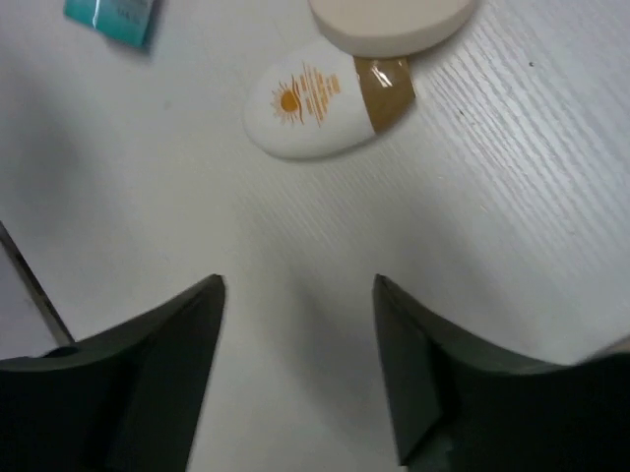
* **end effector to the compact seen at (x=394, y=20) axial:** 4.2 inches
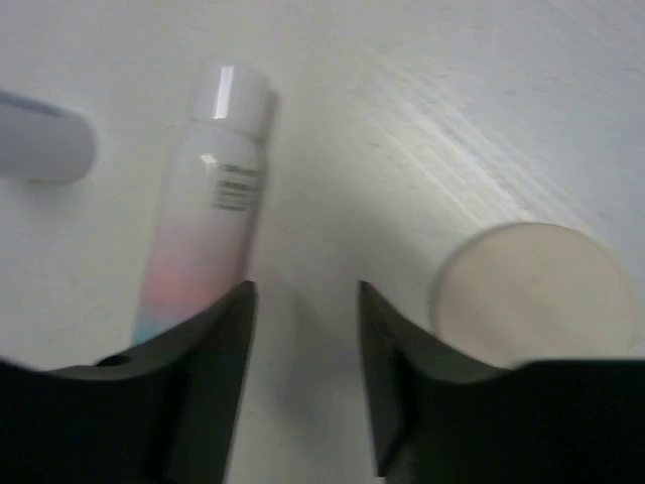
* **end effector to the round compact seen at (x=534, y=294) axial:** 0.9 inches
